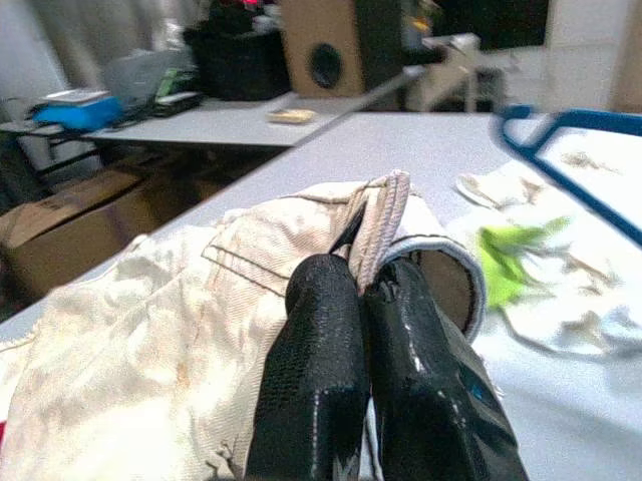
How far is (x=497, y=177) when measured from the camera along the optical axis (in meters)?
0.539

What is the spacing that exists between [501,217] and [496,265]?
5.33 inches

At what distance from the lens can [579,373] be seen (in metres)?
0.271

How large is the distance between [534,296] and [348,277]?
0.940ft

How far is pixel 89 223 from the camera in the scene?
97.3 cm

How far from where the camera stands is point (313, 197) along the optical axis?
13.6 centimetres

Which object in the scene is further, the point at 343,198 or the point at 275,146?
the point at 275,146

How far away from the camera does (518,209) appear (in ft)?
1.434

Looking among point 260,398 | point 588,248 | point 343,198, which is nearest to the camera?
point 260,398

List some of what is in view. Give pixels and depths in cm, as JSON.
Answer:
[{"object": "loudspeaker box", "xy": [321, 44], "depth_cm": 101.4}]

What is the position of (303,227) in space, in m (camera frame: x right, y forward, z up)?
(-0.007, 0.131, 0.005)

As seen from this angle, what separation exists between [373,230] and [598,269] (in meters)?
0.298

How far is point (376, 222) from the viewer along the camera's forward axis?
9.0cm

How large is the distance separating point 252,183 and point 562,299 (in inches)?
19.26

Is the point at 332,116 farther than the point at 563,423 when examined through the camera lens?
Yes

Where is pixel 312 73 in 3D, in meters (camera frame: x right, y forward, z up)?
(-0.031, 1.079, 0.451)

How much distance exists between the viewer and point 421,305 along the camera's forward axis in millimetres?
73

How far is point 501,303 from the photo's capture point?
12.68 inches
